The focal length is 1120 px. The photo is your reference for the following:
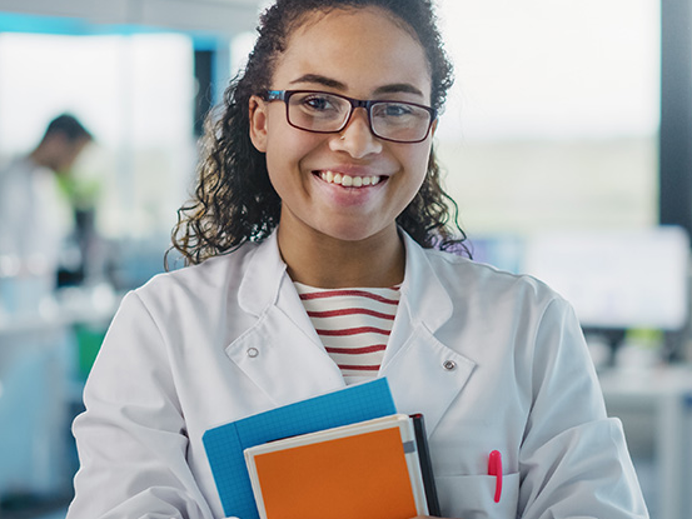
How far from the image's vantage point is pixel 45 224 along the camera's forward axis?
4155 mm

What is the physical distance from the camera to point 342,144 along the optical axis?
44.4 inches

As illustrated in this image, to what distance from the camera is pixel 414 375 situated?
1179 millimetres

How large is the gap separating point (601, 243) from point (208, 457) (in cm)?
320

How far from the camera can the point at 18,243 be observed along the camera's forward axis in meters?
4.03

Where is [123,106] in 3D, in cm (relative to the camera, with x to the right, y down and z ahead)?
(-61, -42, 308)

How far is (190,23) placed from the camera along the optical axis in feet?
9.91

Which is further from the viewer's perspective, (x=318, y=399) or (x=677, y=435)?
(x=677, y=435)

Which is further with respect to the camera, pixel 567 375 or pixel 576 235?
pixel 576 235

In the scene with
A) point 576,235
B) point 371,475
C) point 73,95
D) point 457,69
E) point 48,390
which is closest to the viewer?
point 371,475

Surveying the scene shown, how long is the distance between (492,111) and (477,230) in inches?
22.5

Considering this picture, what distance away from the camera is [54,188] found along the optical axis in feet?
13.7

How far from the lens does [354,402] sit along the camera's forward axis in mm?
1074

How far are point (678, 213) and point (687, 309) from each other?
674mm

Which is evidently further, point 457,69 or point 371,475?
point 457,69

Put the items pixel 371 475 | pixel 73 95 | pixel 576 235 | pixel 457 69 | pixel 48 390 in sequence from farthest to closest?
pixel 576 235 > pixel 73 95 > pixel 48 390 > pixel 457 69 > pixel 371 475

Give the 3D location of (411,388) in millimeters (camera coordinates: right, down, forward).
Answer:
(69, 136, 1175)

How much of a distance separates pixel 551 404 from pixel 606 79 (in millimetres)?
3888

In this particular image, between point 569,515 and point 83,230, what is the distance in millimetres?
2974

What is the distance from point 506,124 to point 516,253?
89 centimetres

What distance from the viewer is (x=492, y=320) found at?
122 cm

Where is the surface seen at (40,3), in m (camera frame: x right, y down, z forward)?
(-0.69, -0.58, 2.54)

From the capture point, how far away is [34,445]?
2752mm
